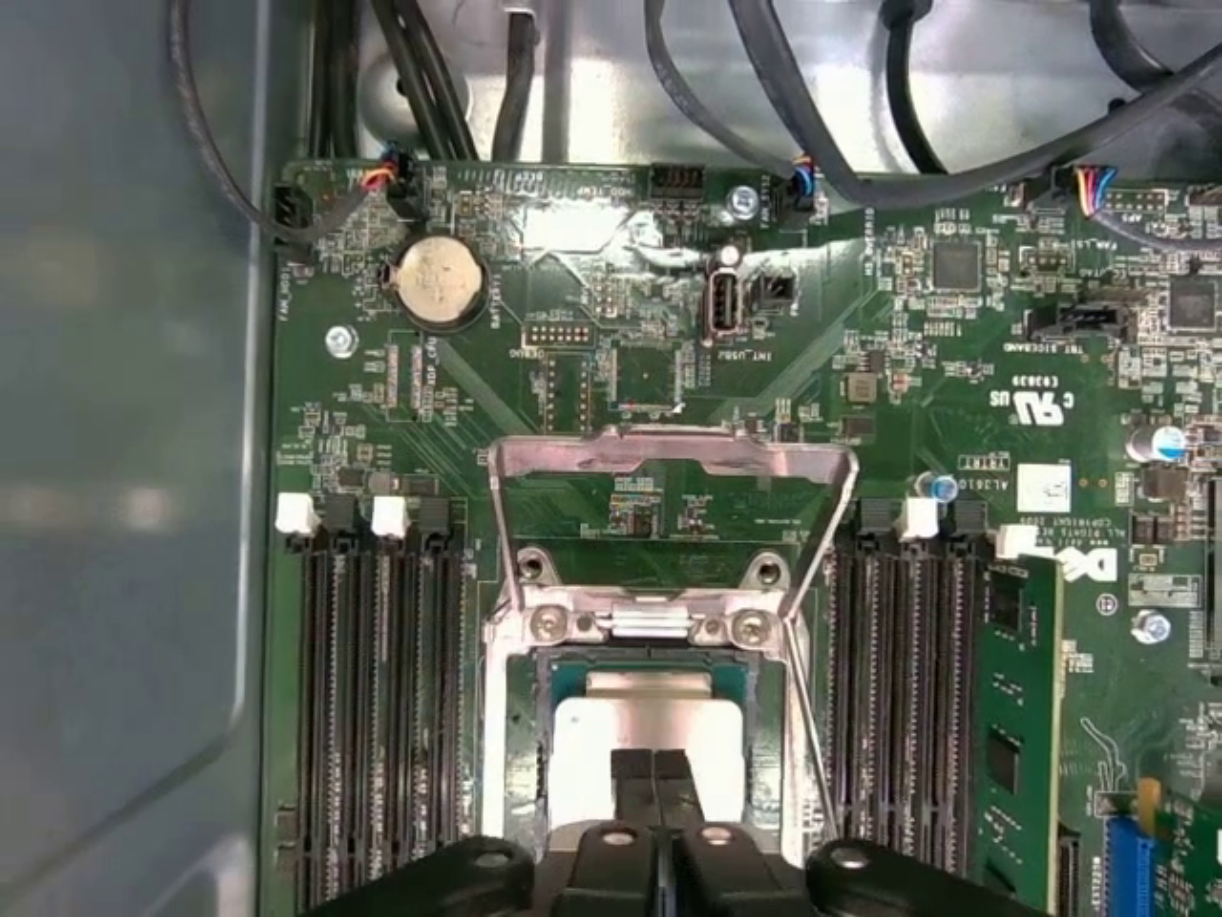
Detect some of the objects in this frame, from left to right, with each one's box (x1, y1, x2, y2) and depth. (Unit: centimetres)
- green motherboard: [262, 162, 1222, 915]; 16.0 cm
- silver screw: [325, 325, 357, 359]; 17.8 cm
- black cable: [328, 0, 359, 159]; 19.4 cm
- black cable: [370, 0, 453, 160]; 18.9 cm
- black cable: [397, 0, 479, 160]; 19.0 cm
- metal CPU socket bracket: [481, 426, 859, 837]; 17.4 cm
- black cable: [491, 13, 538, 162]; 19.3 cm
- silver screw: [529, 606, 567, 642]; 17.4 cm
- black cable: [643, 0, 792, 178]; 12.9 cm
- silver screw: [726, 185, 760, 222]; 18.0 cm
- black cable: [729, 0, 1222, 208]; 12.3 cm
- silver screw: [731, 611, 771, 648]; 17.5 cm
- silver screw: [831, 846, 869, 869]; 10.3 cm
- black cable: [884, 15, 947, 174]; 18.6 cm
- blue connector: [1107, 816, 1155, 917]; 17.3 cm
- silver screw: [1130, 609, 1172, 646]; 17.9 cm

